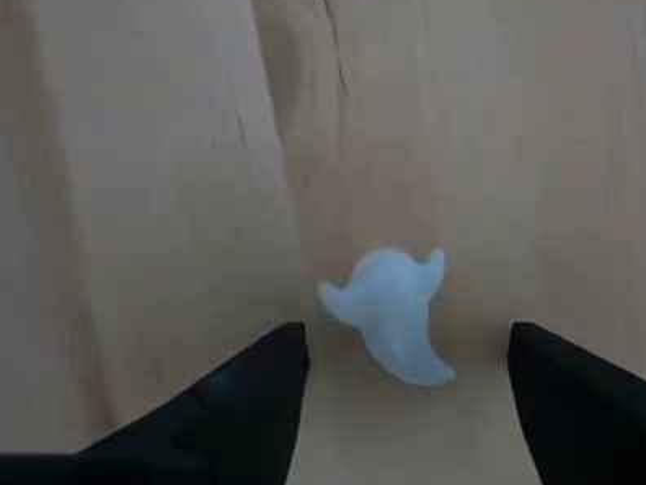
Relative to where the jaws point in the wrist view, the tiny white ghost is 0.9 cm up.
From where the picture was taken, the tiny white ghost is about 10.1 cm away.
